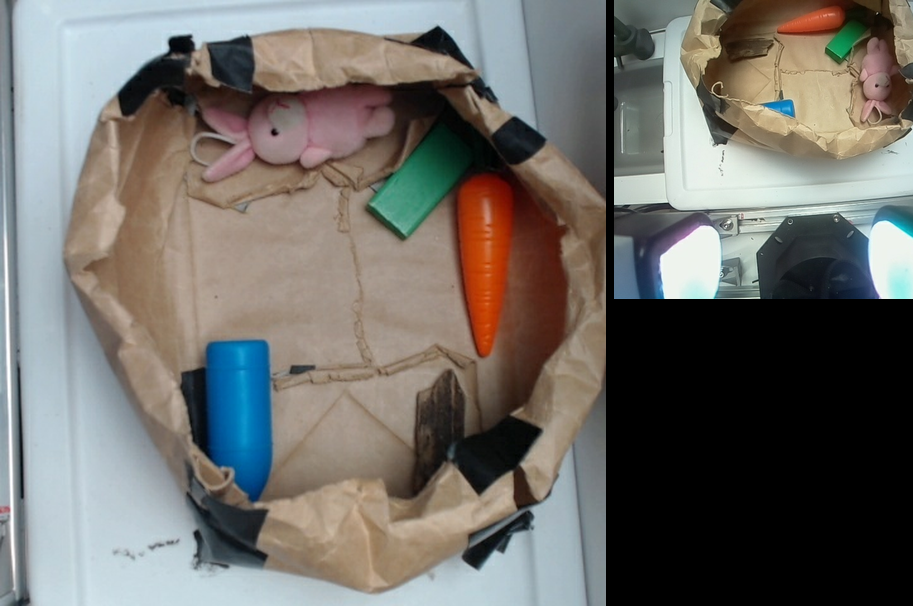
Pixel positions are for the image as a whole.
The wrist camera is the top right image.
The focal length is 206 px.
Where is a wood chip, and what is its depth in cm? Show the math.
Location: (748, 48)
Endpoints: (727, 51), (772, 45)
Span in pixels = √((772 - 727)² + (51 - 45)²) = 45 px
True span ≈ 6.5 cm
Distance = focal length · true span / span in pixels = 206 · 6.5 / 45 = 29.8 cm
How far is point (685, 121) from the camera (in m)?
0.28
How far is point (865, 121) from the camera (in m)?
0.27
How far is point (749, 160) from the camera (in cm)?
27.7
